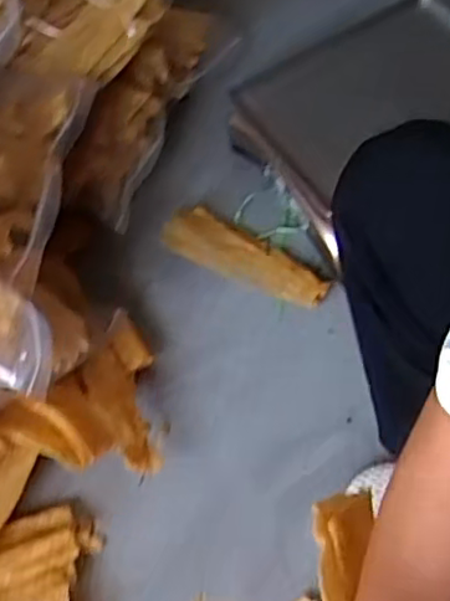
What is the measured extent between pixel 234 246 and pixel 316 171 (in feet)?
0.46

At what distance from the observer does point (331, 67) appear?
99.5 cm

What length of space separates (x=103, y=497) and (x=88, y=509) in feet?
0.07

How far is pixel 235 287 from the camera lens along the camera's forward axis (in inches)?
37.49

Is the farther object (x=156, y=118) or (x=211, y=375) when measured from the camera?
(x=156, y=118)

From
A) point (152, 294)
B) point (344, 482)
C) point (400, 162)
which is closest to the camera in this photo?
point (400, 162)

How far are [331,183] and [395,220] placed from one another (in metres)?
0.41

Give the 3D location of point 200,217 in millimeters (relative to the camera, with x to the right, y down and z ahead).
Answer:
(-31, -106, 992)

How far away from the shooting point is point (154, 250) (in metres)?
0.98

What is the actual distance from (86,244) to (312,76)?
357mm

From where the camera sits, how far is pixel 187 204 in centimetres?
104.2

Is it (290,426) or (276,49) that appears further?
(276,49)

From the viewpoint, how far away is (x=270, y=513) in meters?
0.84

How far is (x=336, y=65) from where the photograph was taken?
997mm

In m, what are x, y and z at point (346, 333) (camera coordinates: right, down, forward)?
(0.141, 0.038, 0.907)

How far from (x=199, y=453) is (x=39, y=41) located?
50.1 cm

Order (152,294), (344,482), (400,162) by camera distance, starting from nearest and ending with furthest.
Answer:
(400,162) → (344,482) → (152,294)

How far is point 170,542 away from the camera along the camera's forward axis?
2.736ft

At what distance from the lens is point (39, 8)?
2.890 ft

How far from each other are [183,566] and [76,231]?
0.41m

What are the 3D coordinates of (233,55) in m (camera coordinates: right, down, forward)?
(0.011, -0.328, 1.024)

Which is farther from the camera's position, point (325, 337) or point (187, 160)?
point (187, 160)

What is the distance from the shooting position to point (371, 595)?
422 mm
